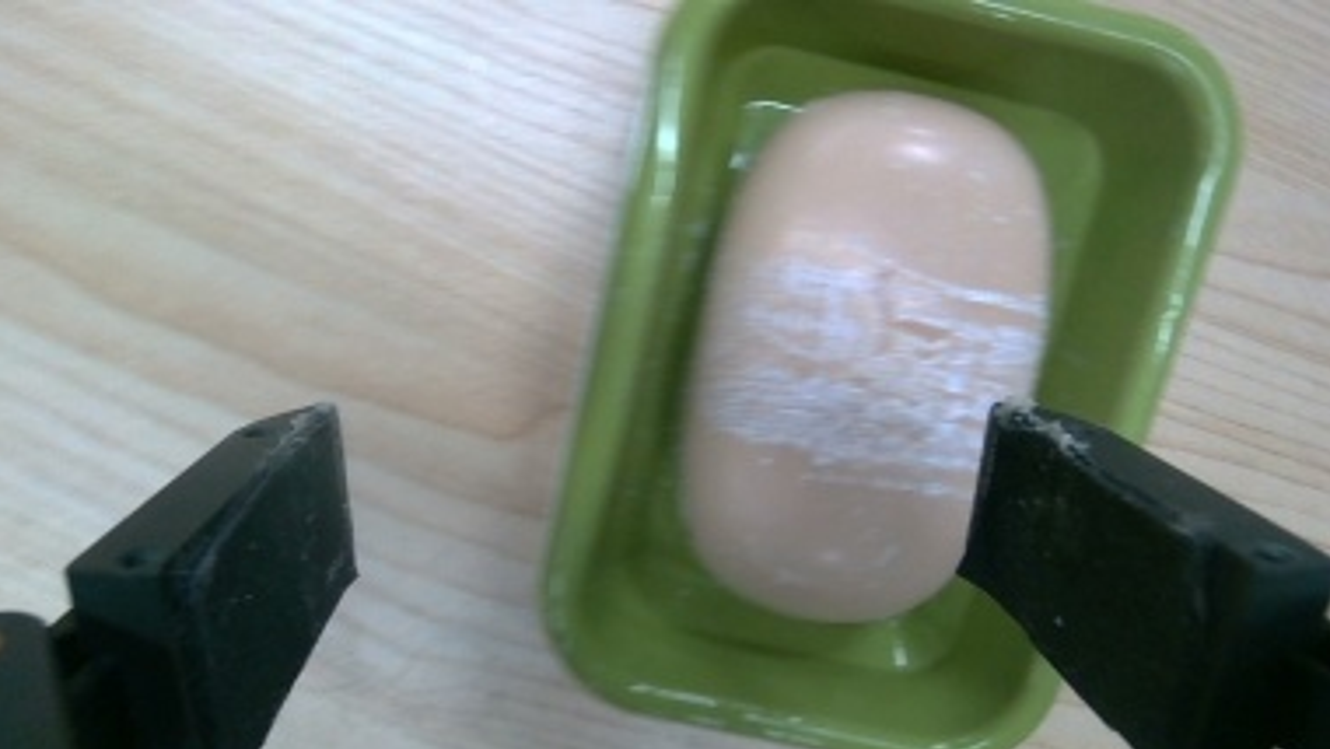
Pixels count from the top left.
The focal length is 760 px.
camera to the glossy green dish distance pls
=> 13.5 cm
How long is the tan oval soap bar from one end to the other?
=> 8.5 cm
Find the true width of the tan oval soap bar.
=> 5.5 cm
